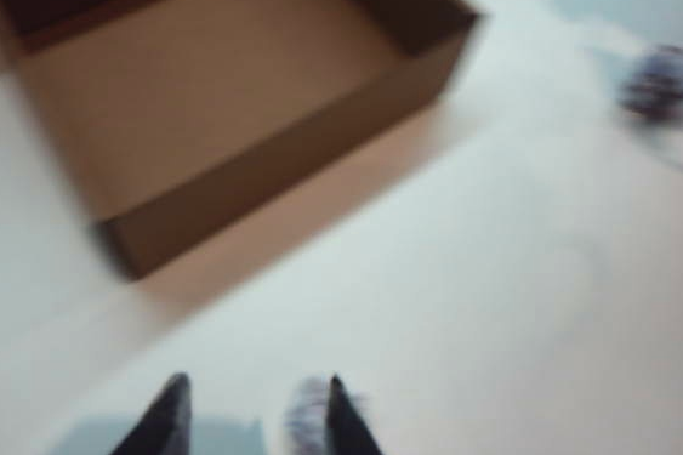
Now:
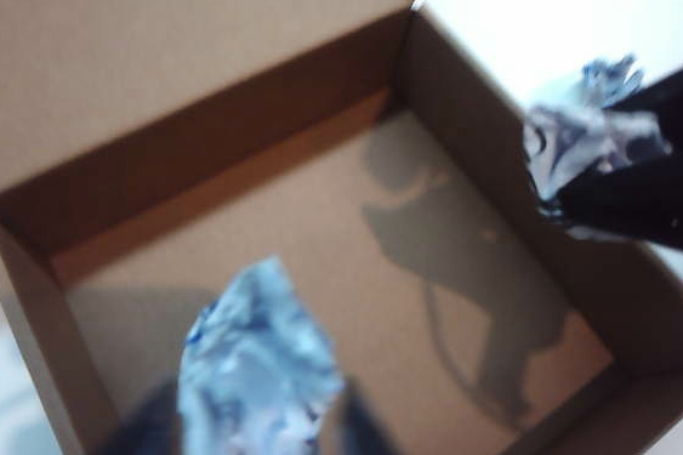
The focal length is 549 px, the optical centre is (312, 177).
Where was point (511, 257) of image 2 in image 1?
[357, 28]
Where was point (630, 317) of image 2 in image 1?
[425, 33]
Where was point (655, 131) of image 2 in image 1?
out of view
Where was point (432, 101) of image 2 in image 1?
out of view
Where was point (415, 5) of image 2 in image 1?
out of view
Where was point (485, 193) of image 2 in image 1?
out of view
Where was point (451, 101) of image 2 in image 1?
out of view
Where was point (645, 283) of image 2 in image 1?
out of view
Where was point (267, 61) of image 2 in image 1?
out of view
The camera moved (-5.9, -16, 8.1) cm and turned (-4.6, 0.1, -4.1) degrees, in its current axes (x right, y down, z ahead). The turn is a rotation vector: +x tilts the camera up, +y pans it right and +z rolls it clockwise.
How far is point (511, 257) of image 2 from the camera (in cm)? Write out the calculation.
In image 1: (357, 28)
Lens distortion: small
Without the rotation = (357, 28) rotated by (4.6, -0.1, 4.1) degrees = (370, -17)
Parallax in y = -17 - 257 = -274 px
Pixels from centre = -17 - 177 = -194 px
Depth = (focal length × move down - pixels from centre × move ahead) / parallax = (549 × (-16) - (-194) × 8.1) / (-274) = (-8784 - (-1571.4)) / (-274) = -7212.6 / (-274) = 26.3 cm
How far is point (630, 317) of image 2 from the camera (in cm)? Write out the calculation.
In image 1: (425, 33)
Lens distortion: small
Without the rotation = (425, 33) rotated by (4.6, -0.1, 4.1) degrees = (439, -6)
Parallax in y = -6 - 317 = -323 px
Pixels from centre = -6 - 177 = -183 px
Depth = (focal length × move down - pixels from centre × move ahead) / parallax = (549 × (-16) - (-183) × 8.1) / (-323) = (-8784 - (-1482.3)) / (-323) = -7301.7 / (-323) = 22.6 cm
